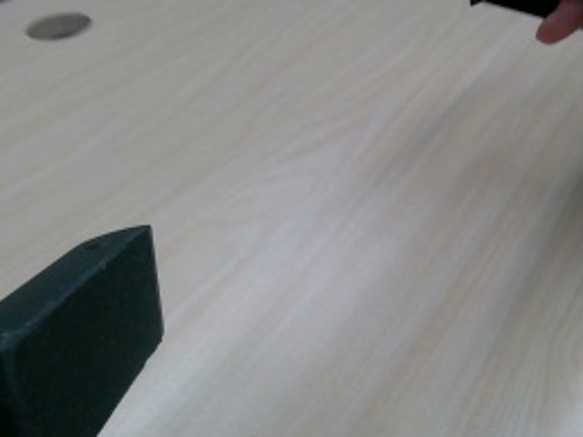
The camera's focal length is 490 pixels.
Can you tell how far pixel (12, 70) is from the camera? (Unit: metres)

Its depth is about 0.381 m.

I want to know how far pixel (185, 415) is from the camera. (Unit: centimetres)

Its depth is about 19.5 cm.

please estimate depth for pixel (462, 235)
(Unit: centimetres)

Roughly 24.2 cm.

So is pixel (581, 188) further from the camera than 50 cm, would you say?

no

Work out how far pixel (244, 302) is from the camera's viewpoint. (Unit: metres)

Roughly 0.227 m from the viewpoint.

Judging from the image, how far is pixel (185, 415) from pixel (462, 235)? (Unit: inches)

It comes to 6.0 in.

